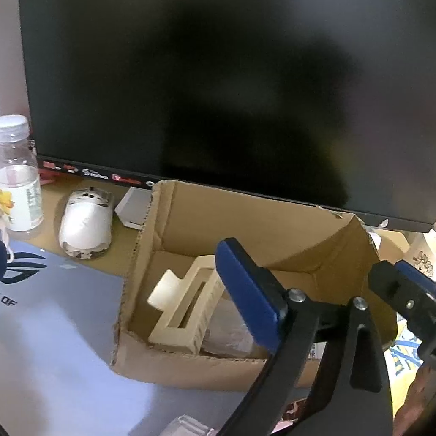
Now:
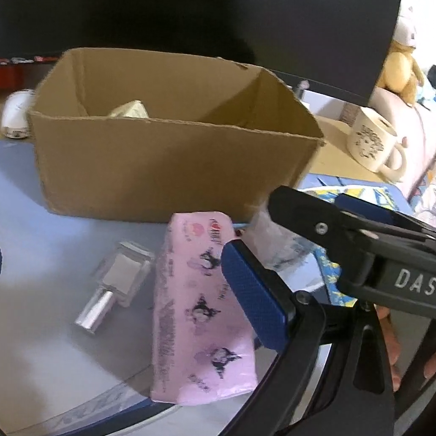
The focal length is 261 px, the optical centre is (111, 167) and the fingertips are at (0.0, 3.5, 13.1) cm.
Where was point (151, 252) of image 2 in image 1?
[210, 429]
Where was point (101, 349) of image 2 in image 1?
out of view
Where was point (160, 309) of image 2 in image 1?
out of view
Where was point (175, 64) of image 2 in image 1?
[265, 207]
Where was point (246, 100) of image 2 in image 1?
[328, 246]
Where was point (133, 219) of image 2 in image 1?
[198, 389]
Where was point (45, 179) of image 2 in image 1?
[119, 359]
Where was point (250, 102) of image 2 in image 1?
[331, 247]
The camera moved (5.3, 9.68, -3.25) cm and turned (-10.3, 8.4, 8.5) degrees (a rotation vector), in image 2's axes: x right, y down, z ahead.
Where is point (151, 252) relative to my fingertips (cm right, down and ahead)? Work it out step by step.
Same point in image 1: (210, 429)
Lens distortion: too large to triangulate
Depth ≈ 19.2 cm
Right of the camera ≈ 3.0 cm
Down from the camera ≈ 6.5 cm
From the fingertips = (right, down, depth) - fingertips = (3.0, 6.5, 19.2) - (0.0, 3.5, 13.1) = (3.0, 3.0, 6.1) cm
Is that point where the fingertips would close? no
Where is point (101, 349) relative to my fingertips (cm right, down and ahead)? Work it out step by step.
Same point in image 1: out of view, so can't triangulate
Depth ≈ 14.3 cm
Right of the camera ≈ -0.7 cm
Down from the camera ≈ 12.1 cm
From the fingertips = (right, down, depth) - fingertips = (-0.7, 12.1, 14.3) - (0.0, 3.5, 13.1) = (-0.7, 8.6, 1.2) cm
Is that point where the fingertips would close? no
